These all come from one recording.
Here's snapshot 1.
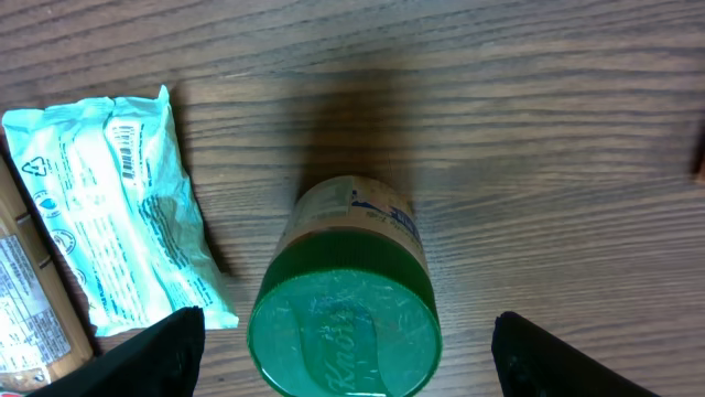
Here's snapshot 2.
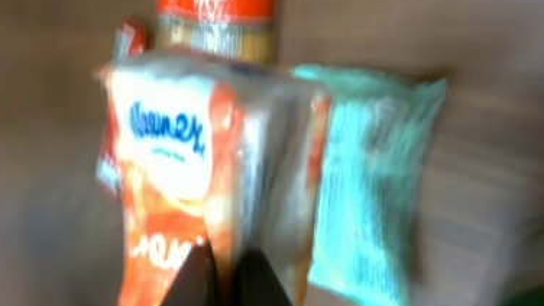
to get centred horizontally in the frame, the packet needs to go left.
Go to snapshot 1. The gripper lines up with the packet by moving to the left.
